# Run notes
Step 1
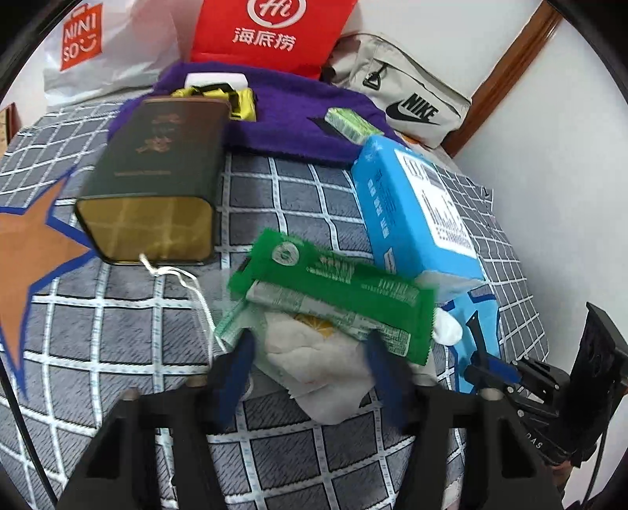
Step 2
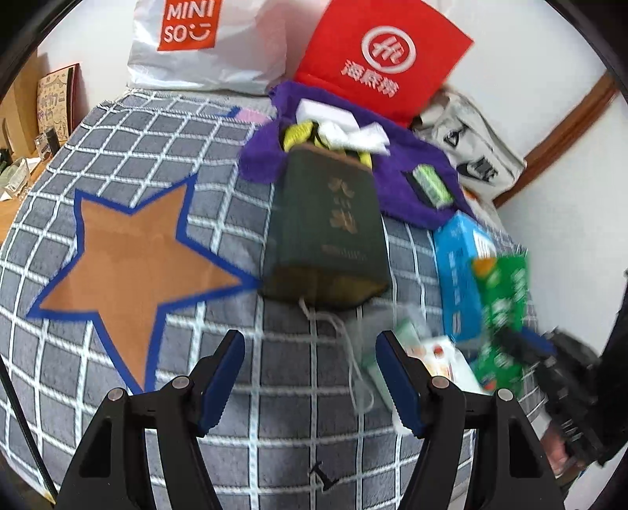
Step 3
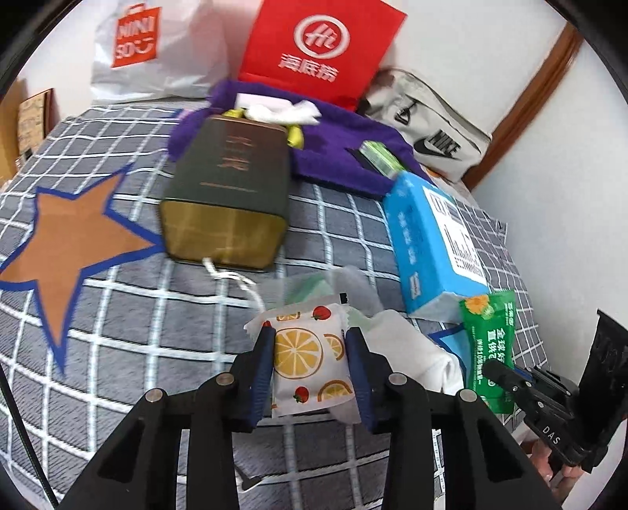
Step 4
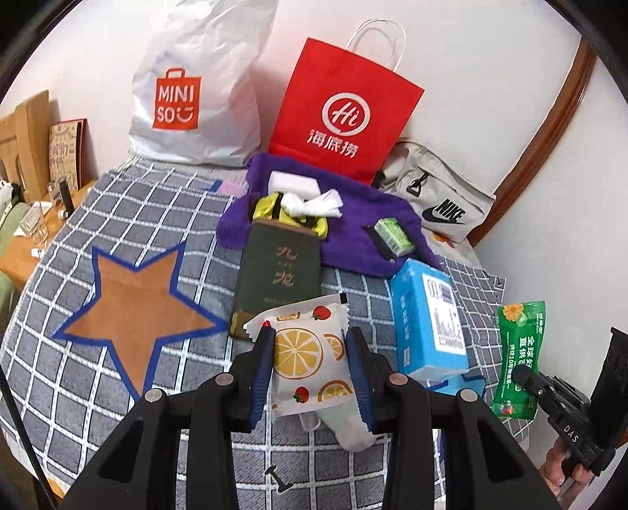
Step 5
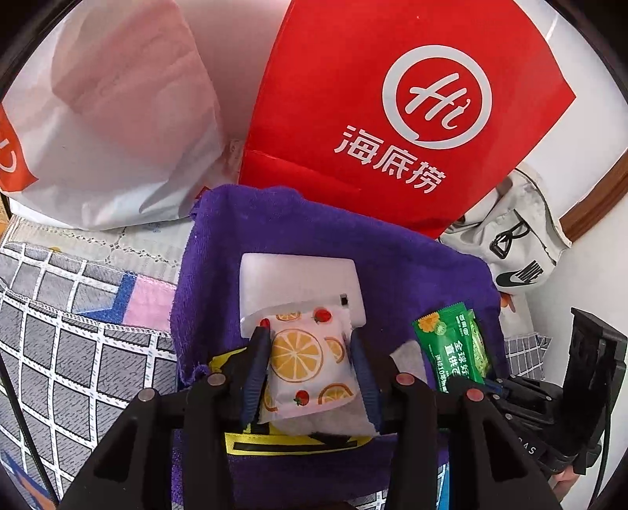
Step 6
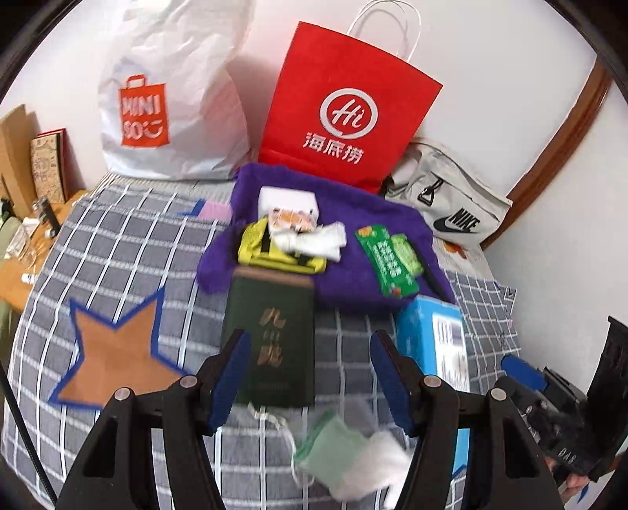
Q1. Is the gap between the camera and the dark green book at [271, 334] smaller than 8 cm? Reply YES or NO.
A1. NO

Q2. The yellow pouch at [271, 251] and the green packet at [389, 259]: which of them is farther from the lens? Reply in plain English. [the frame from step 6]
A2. The green packet, it's more distant.

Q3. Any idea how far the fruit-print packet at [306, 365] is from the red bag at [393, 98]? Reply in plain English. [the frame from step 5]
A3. About 16.8 cm apart.

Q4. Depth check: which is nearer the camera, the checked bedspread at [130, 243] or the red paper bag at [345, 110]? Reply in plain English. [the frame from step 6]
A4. The checked bedspread.

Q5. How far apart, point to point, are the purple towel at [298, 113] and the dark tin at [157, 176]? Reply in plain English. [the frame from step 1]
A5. Around 26.7 cm.

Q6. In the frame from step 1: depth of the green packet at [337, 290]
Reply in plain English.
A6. Looks like 13.5 cm.

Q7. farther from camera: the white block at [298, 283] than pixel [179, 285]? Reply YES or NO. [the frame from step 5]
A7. YES

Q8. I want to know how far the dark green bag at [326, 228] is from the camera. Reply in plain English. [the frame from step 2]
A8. Looks like 14.5 cm.

